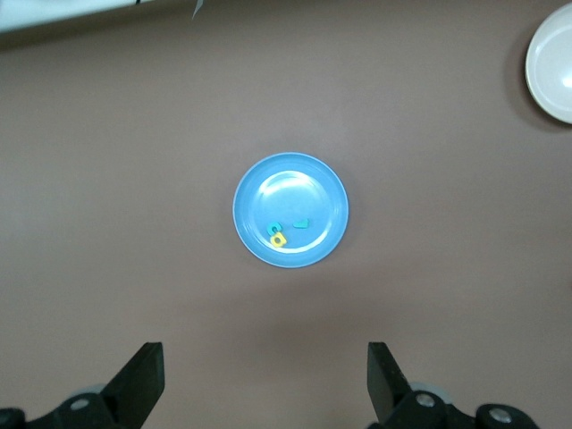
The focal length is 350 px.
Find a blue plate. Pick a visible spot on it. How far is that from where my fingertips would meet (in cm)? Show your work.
Where the fingertips would meet: at (267, 349), depth ≈ 16.4 cm
Blue plate: at (290, 192), depth ≈ 61.1 cm
Forward = object depth - fingertip depth = 61.1 - 16.4 = 44.7 cm
Right of the fingertips ≈ 1.4 cm
Down from the fingertips ≈ -10.8 cm
Straight-line distance = √(forward² + right² + down²) = √(44.7² + 1.4² + (-10.8)²) = 46.0 cm
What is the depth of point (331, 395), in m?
0.63
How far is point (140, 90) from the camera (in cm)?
61.4
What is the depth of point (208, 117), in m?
0.61
